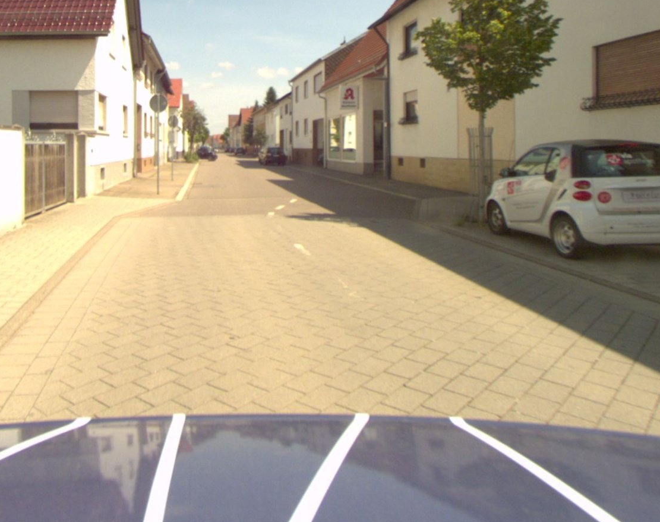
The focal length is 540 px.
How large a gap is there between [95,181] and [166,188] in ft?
16.0

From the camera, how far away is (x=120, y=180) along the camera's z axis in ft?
65.2

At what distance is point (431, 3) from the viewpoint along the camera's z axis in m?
19.8

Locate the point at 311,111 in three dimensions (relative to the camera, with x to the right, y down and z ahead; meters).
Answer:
(-1.48, -11.26, 41.28)

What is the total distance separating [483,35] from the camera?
10715 millimetres

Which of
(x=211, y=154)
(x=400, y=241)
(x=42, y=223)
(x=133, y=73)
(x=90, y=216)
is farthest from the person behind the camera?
(x=211, y=154)

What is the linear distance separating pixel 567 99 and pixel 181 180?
626 inches

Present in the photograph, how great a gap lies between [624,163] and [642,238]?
93 centimetres

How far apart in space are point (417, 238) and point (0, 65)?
1274 cm

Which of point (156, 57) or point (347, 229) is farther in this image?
point (156, 57)

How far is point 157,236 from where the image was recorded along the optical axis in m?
9.36

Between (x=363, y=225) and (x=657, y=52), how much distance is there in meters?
6.21

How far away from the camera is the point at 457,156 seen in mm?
19171

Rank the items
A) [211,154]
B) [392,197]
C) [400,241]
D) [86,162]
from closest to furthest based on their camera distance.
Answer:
[400,241] < [86,162] < [392,197] < [211,154]

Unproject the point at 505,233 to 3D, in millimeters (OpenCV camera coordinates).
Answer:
(2655, -526, 9967)

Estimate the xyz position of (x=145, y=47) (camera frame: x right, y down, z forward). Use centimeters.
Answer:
(-840, -969, 2279)

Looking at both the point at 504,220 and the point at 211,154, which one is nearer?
the point at 504,220

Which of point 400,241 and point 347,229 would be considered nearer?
point 400,241

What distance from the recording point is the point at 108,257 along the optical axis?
24.9ft

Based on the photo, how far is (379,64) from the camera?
24228 mm

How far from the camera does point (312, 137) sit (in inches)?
1645

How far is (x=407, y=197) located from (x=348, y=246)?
9872 mm

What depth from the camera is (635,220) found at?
318 inches
